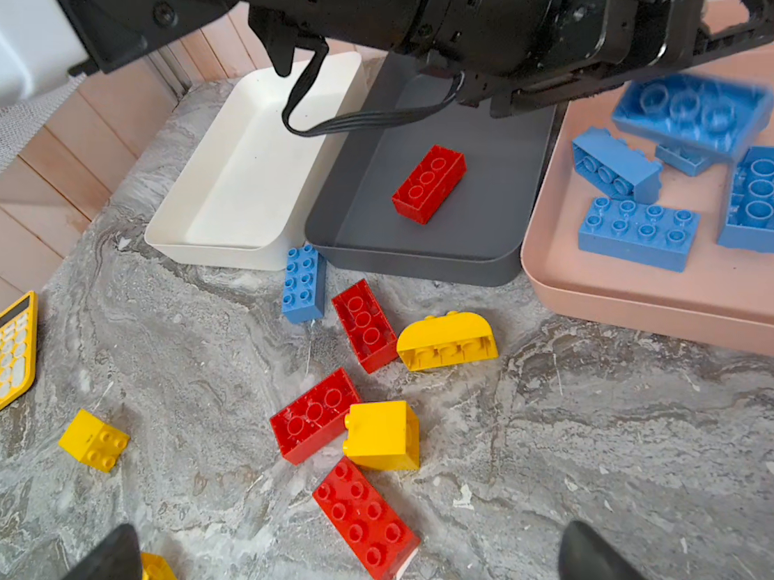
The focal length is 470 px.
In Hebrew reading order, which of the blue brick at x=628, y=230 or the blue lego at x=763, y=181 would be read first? the blue lego
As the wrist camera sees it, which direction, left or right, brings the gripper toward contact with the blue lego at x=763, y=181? right
